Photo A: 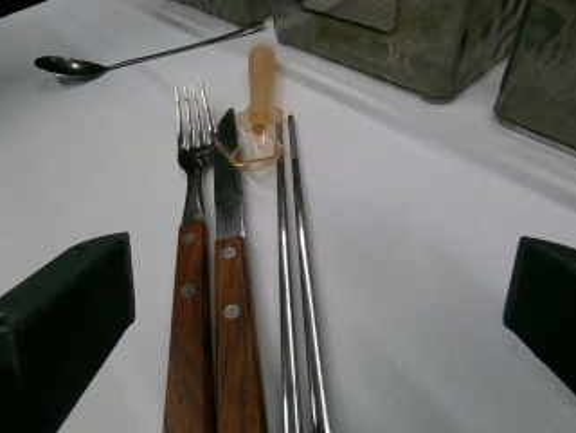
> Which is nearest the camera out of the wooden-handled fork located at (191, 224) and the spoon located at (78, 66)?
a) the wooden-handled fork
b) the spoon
a
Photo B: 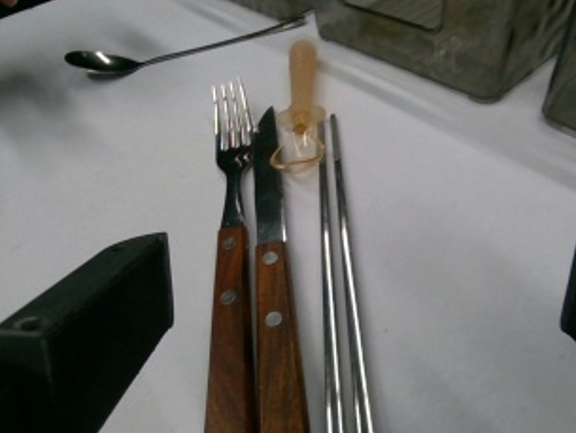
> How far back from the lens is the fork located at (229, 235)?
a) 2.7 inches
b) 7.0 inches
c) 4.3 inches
b
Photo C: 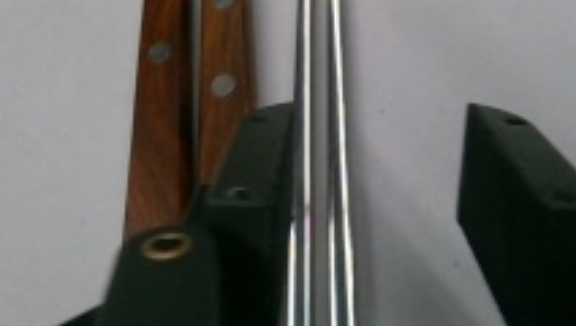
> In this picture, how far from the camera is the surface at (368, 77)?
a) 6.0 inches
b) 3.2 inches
a
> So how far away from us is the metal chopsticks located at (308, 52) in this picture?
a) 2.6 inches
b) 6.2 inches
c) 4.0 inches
b
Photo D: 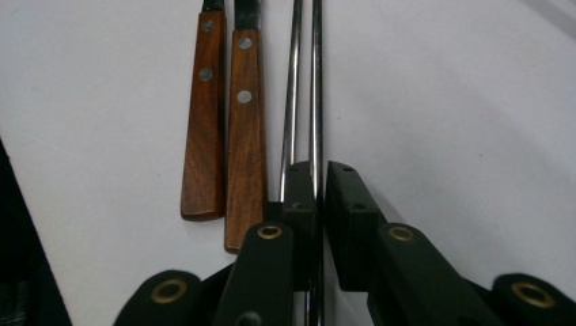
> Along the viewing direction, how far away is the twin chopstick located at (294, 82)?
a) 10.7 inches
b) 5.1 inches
b
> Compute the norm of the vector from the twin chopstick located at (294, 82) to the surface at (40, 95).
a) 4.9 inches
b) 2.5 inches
a
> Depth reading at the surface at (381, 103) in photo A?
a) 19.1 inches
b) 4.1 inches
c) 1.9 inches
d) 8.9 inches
d
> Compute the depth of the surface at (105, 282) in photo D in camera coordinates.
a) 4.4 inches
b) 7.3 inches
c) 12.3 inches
a
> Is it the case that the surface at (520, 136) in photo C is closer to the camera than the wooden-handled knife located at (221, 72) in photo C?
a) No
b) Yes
b
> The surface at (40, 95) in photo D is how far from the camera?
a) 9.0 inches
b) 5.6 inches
b
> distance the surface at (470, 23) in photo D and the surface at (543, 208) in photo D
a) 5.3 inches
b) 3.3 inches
b
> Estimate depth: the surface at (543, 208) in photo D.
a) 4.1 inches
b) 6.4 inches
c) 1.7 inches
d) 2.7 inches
a
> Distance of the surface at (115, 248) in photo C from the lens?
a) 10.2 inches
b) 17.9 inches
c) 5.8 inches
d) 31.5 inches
c
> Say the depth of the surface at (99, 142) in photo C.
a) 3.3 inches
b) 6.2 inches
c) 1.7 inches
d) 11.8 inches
b
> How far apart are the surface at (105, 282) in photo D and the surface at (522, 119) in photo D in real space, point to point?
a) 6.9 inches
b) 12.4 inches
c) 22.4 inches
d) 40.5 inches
a
